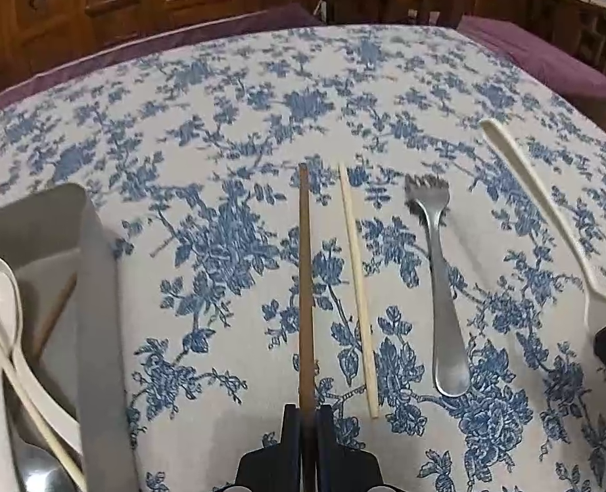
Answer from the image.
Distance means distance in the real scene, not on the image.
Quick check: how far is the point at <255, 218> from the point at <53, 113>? roughly 36.2 cm
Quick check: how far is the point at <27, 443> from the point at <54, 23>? roughly 121.6 cm
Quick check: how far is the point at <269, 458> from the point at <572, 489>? roughly 16.4 cm
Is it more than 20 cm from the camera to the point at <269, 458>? no
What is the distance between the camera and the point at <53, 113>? roughly 42.6 cm
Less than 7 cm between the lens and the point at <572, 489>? no
